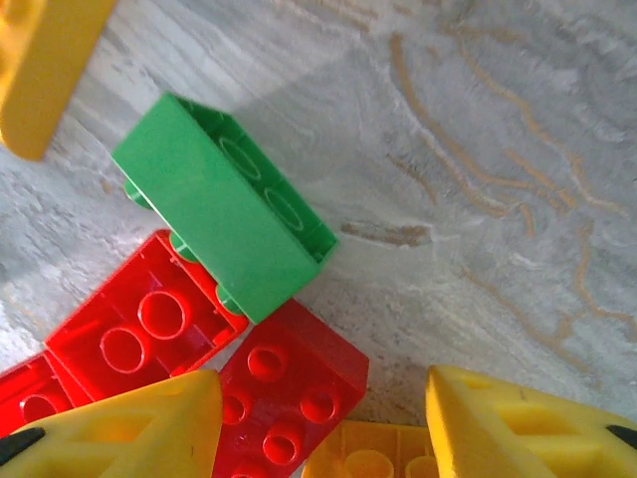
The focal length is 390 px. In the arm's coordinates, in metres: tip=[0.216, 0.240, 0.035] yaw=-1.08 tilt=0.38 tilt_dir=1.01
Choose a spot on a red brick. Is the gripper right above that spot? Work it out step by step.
Red brick: pixel (288, 392)
Spot straight below the gripper: (326, 380)
Gap right in the picture ≈ -0.010 m
Gap up in the picture ≈ -0.004 m
Picture right, in the arm's axes = (cos(yaw), sin(yaw)) = (cos(-1.08), sin(-1.08)) = (0.471, -0.882)
Picture up, in the arm's axes = (-sin(yaw), cos(yaw)) = (0.882, 0.471)
Move = gap right * picture right + gap up * picture up = -0.010 * (0.471, -0.882) + (-0.004) * (0.882, 0.471) = (-0.008, 0.007) m
New position = tip + move = (0.216, 0.240) + (-0.008, 0.007) = (0.208, 0.247) m
Length of the move = sqrt((-0.008)^2 + 0.007^2) = 0.011 m
Lined up (within 0.02 m)? 0.011 < 0.02, so yes
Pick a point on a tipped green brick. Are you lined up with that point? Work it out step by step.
Tipped green brick: pixel (224, 204)
Spot straight below the gripper: (326, 380)
Gap right in the picture ≈ -0.017 m
Gap up in the picture ≈ 0.044 m
Picture right, in the arm's axes = (cos(yaw), sin(yaw)) = (cos(-1.08), sin(-1.08)) = (0.471, -0.882)
Picture up, in the arm's axes = (-sin(yaw), cos(yaw)) = (0.882, 0.471)
Move = gap right * picture right + gap up * picture up = -0.017 * (0.471, -0.882) + 0.044 * (0.882, 0.471) = (0.031, 0.036) m
New position = tip + move = (0.216, 0.240) + (0.031, 0.036) = (0.247, 0.276) m
Length of the move = sqrt(0.031^2 + 0.036^2) = 0.048 m
Lined up (within 0.02 m)? 0.048 >= 0.02, so no
